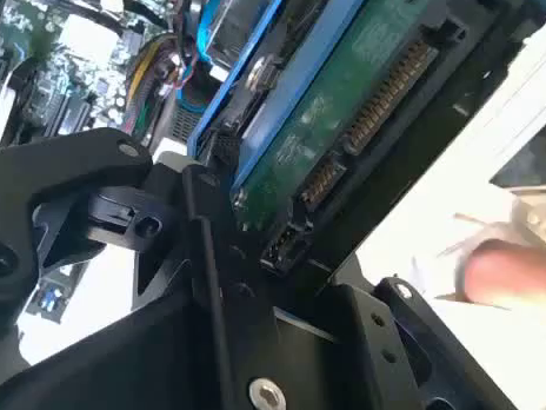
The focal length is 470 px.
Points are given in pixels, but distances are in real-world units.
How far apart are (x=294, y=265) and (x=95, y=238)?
4.5 cm

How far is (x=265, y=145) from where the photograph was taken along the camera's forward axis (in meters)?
0.12

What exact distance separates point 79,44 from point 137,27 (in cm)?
18.4

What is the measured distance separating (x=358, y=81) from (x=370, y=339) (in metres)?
0.05

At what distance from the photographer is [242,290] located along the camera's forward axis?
0.08 metres

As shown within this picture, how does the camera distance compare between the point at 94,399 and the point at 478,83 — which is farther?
the point at 478,83

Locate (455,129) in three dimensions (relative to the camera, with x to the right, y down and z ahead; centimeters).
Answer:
(3.4, -1.4, 8.9)

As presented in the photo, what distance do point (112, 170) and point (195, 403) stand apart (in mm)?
52

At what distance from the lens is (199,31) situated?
0.32 m

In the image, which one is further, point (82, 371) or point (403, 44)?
point (403, 44)

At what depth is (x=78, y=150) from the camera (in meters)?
0.10

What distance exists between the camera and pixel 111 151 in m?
0.10

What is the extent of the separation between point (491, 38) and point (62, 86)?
0.42 metres

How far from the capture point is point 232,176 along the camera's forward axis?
0.421ft

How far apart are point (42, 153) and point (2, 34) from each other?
38.5 cm

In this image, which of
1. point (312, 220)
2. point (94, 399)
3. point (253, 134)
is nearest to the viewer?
point (94, 399)

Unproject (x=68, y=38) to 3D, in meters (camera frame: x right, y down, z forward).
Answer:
(-0.180, -0.147, 0.392)

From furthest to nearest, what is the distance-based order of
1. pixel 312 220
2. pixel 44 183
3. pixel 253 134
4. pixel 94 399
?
1. pixel 253 134
2. pixel 312 220
3. pixel 44 183
4. pixel 94 399

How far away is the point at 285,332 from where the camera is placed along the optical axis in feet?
0.29

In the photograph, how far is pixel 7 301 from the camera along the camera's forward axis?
0.06 metres

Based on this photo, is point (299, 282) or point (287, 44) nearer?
point (299, 282)

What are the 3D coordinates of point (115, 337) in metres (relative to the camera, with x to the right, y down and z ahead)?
(-0.024, 0.020, 0.069)

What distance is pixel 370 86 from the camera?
94 mm
